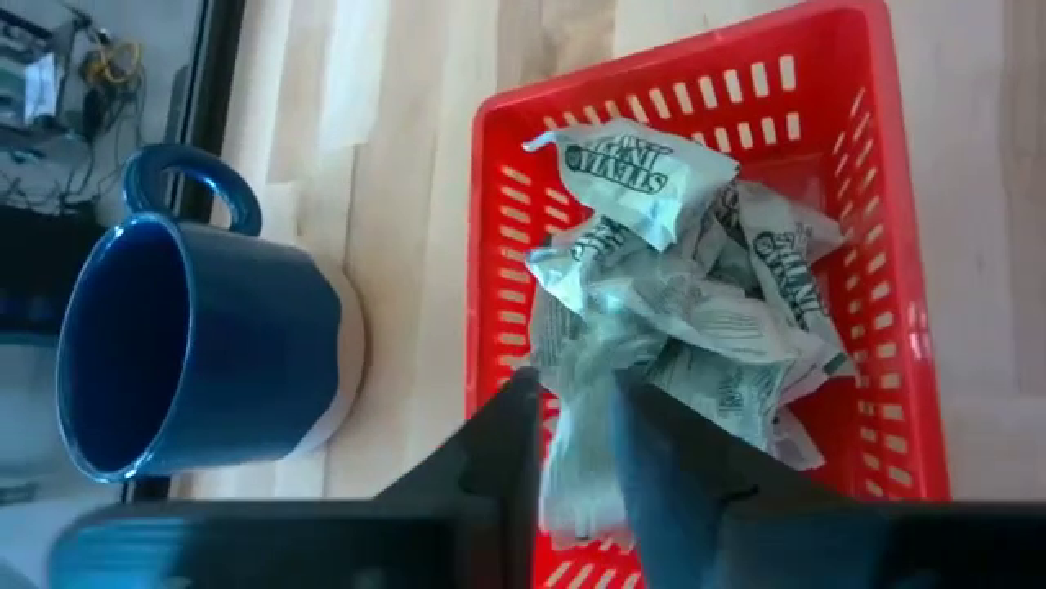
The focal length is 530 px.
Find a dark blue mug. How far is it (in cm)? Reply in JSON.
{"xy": [213, 337], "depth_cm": 18.7}
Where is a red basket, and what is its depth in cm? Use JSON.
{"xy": [775, 87], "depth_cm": 14.7}
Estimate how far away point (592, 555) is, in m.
0.159
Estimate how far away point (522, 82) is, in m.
0.234
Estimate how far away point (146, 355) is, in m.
0.248
